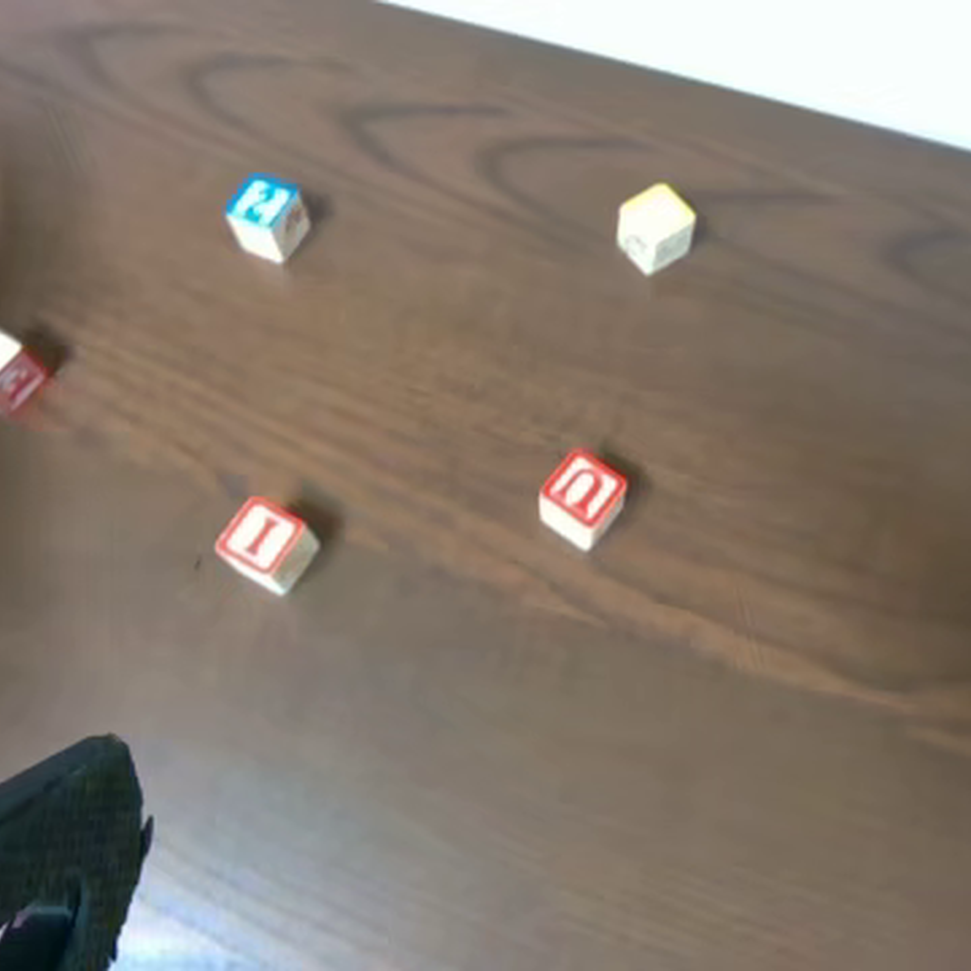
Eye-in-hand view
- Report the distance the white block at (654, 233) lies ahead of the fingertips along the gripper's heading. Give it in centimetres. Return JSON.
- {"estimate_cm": 40.4}
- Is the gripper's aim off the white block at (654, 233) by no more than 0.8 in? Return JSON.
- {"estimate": false}
